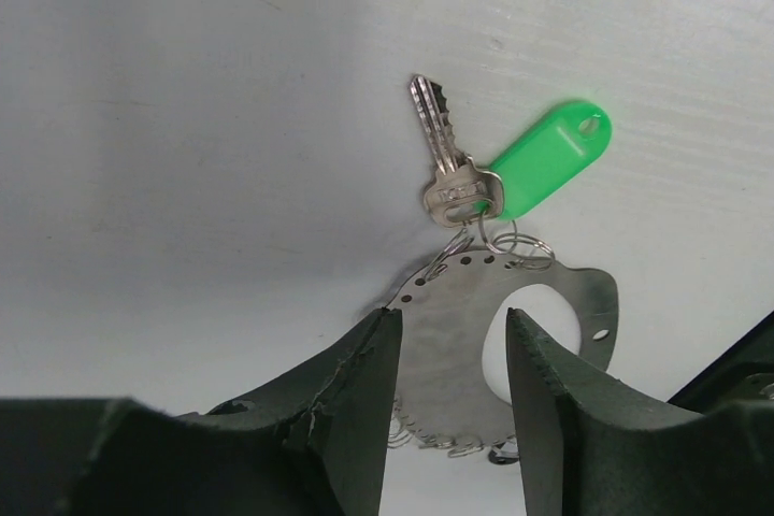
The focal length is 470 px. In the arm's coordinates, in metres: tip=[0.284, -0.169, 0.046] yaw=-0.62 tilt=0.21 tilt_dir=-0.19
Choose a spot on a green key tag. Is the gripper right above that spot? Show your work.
Green key tag: at (562, 144)
Where the gripper would land: (439, 262)
Gap right in the picture: about 0.038 m
Gap up in the picture: about 0.045 m
Picture right, in the arm's axes = (cos(yaw), sin(yaw)) = (cos(-0.62), sin(-0.62)) = (0.814, -0.581)
Picture up, in the arm's axes = (-sin(yaw), cos(yaw)) = (0.581, 0.814)
Move = gap right * picture right + gap up * picture up = 0.038 * (0.814, -0.581) + 0.045 * (0.581, 0.814) = (0.057, 0.015) m
New position = tip + move = (0.284, -0.169) + (0.057, 0.015) = (0.341, -0.154) m
Distance to move = sqrt(0.057^2 + 0.015^2) = 0.059 m
Lined up (within 0.02 m)? 0.059 >= 0.02, so no
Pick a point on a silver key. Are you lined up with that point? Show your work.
Silver key: at (464, 192)
Where the gripper would land: (439, 262)
Gap right in the picture: about 0.009 m
Gap up in the picture: about 0.031 m
Picture right, in the arm's axes = (cos(yaw), sin(yaw)) = (cos(-0.62), sin(-0.62)) = (0.814, -0.581)
Picture up, in the arm's axes = (-sin(yaw), cos(yaw)) = (0.581, 0.814)
Move = gap right * picture right + gap up * picture up = 0.009 * (0.814, -0.581) + 0.031 * (0.581, 0.814) = (0.025, 0.020) m
New position = tip + move = (0.284, -0.169) + (0.025, 0.020) = (0.309, -0.149) m
Distance to move = sqrt(0.025^2 + 0.020^2) = 0.032 m
Lined up (within 0.02 m)? 0.032 >= 0.02, so no
